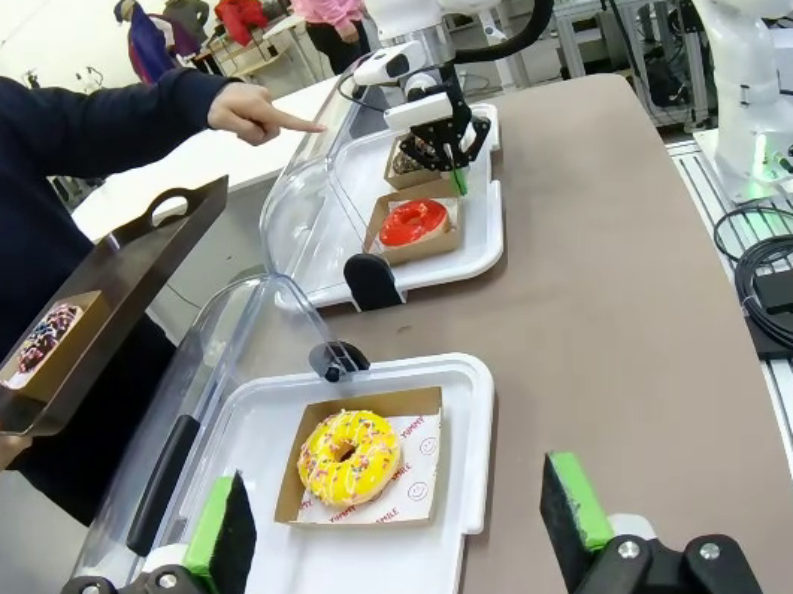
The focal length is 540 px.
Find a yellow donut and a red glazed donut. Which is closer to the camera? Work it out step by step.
Yellow donut: pixel (350, 452), depth ≈ 47.6 cm
Red glazed donut: pixel (414, 220), depth ≈ 68.5 cm
Compare the depths: 47.6 < 68.5
Closer: yellow donut
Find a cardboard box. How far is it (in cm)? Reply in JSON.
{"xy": [414, 490], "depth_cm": 43.7}
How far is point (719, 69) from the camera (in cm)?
66.8
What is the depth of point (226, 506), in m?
0.119
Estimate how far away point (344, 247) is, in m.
0.760
